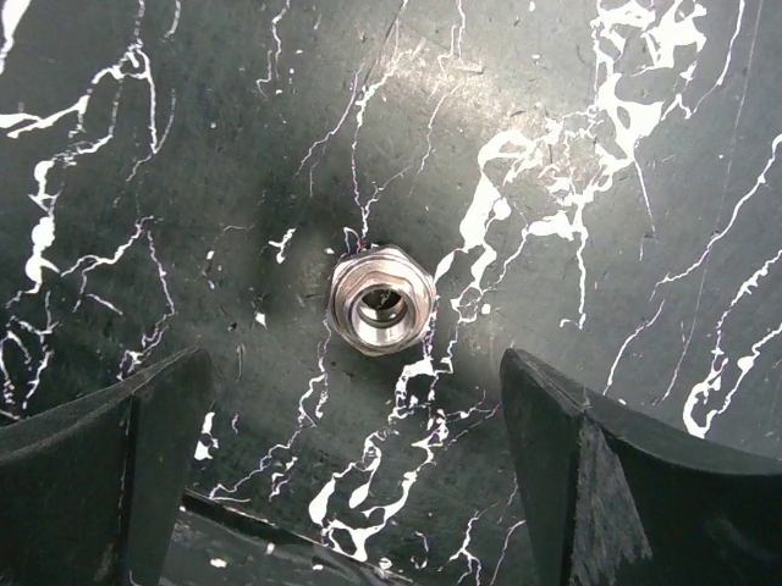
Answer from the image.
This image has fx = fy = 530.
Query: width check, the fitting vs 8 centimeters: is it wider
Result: No.
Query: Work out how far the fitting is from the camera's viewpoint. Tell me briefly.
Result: Roughly 19.3 centimeters from the viewpoint.
